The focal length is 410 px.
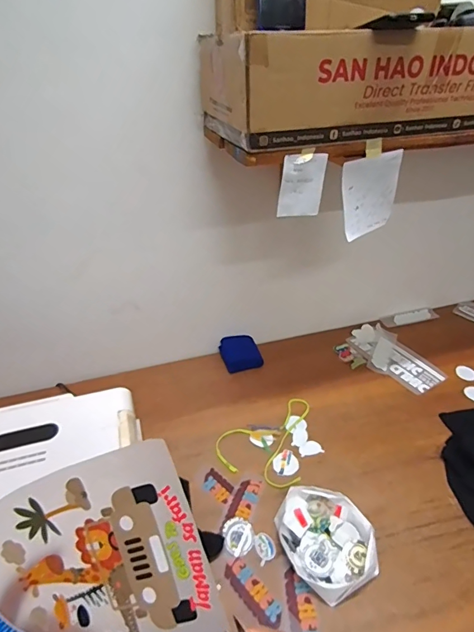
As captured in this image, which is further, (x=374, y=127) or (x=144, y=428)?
(x=144, y=428)

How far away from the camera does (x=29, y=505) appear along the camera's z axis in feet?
1.013

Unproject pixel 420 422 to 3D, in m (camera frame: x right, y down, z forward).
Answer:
(0.466, 0.271, 1.046)

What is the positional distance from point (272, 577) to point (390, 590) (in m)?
0.212

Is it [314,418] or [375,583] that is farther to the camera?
[314,418]

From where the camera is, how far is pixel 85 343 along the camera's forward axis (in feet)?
3.864

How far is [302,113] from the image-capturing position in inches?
25.43

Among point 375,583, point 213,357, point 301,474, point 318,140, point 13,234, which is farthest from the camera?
point 213,357

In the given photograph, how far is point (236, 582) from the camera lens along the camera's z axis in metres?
0.753

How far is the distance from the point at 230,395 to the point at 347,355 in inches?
15.05

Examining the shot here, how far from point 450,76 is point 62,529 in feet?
2.703

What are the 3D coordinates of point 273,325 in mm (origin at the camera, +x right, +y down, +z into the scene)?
(113, 29, 1292)

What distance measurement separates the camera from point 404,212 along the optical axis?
1.187 m

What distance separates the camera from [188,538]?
0.285m

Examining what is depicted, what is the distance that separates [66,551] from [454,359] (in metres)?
1.219

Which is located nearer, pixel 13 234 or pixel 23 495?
pixel 23 495

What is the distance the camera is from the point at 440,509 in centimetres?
85.9

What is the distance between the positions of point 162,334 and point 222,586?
674mm

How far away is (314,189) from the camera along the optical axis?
2.371 ft

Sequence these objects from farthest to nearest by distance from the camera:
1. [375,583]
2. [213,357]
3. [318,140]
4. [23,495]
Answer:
[213,357] > [375,583] > [318,140] > [23,495]

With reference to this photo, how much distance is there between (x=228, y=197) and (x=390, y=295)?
655 millimetres

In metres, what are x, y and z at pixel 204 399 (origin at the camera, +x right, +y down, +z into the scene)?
(-0.089, 0.227, 1.124)

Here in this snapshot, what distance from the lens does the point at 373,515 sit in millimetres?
852
